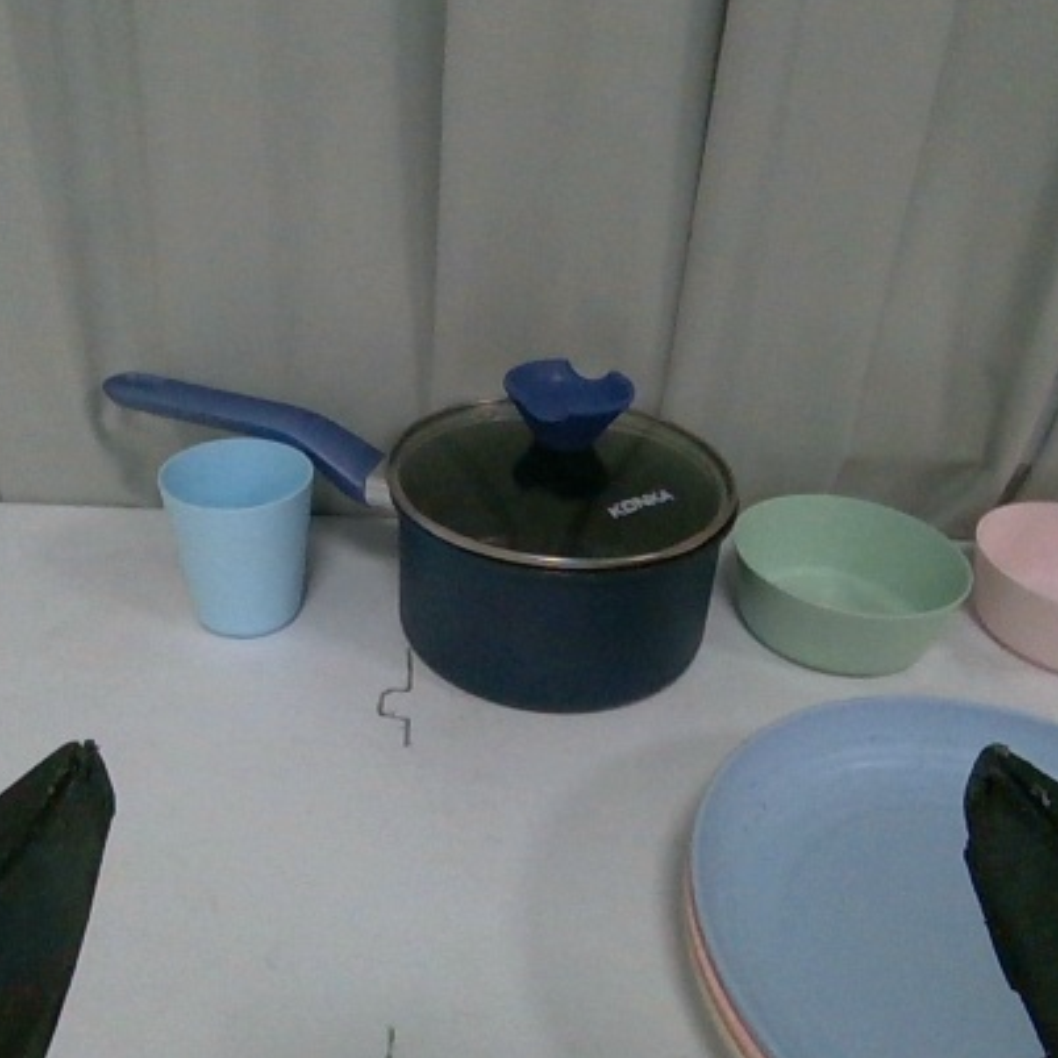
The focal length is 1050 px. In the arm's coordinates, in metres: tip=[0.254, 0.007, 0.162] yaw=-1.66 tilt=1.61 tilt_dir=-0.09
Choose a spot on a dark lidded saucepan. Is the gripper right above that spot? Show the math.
Dark lidded saucepan: at (559, 556)
Spot straight below the gripper: below the image
Offset right in the image ~ 0.058 m
Offset up in the image ~ 0.314 m
Image right, in the arm's axes = (cos(yaw), sin(yaw)) = (cos(-1.66), sin(-1.66)) = (-0.089, -0.996)
Image up, in the arm's axes = (-sin(yaw), cos(yaw)) = (0.996, -0.089)
Move = offset right * image right + offset up * image up = 0.058 * (-0.089, -0.996) + 0.314 * (0.996, -0.089) = (0.308, -0.086) m
Goal = tip + move = (0.254, 0.007) + (0.308, -0.086) = (0.562, -0.079) m
Distance to move = sqrt(0.308**2 + (-0.086)**2) = 0.320 m
Lined up (within 0.02 m)? 0.320 >= 0.02, so no
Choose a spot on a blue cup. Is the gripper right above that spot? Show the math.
Blue cup: at (235, 532)
Spot straight below the gripper: below the image
Offset right in the image ~ -0.089 m
Offset up in the image ~ 0.365 m
Image right, in the arm's axes = (cos(yaw), sin(yaw)) = (cos(-1.66), sin(-1.66)) = (-0.089, -0.996)
Image up, in the arm's axes = (-sin(yaw), cos(yaw)) = (0.996, -0.089)
Move = offset right * image right + offset up * image up = -0.089 * (-0.089, -0.996) + 0.365 * (0.996, -0.089) = (0.371, 0.056) m
Goal = tip + move = (0.254, 0.007) + (0.371, 0.056) = (0.625, 0.063) m
Distance to move = sqrt(0.371**2 + 0.056**2) = 0.375 m
Lined up (within 0.02 m)? 0.375 >= 0.02, so no
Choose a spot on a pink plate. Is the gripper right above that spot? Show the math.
Pink plate: at (714, 1006)
Spot straight below the gripper: below the image
Offset right in the image ~ 0.098 m
Offset up in the image ~ 0.152 m
Image right, in the arm's axes = (cos(yaw), sin(yaw)) = (cos(-1.66), sin(-1.66)) = (-0.089, -0.996)
Image up, in the arm's axes = (-sin(yaw), cos(yaw)) = (0.996, -0.089)
Move = offset right * image right + offset up * image up = 0.098 * (-0.089, -0.996) + 0.152 * (0.996, -0.089) = (0.143, -0.111) m
Goal = tip + move = (0.254, 0.007) + (0.143, -0.111) = (0.397, -0.104) m
Distance to move = sqrt(0.143**2 + (-0.111)**2) = 0.181 m
Lined up (within 0.02 m)? 0.181 >= 0.02, so no
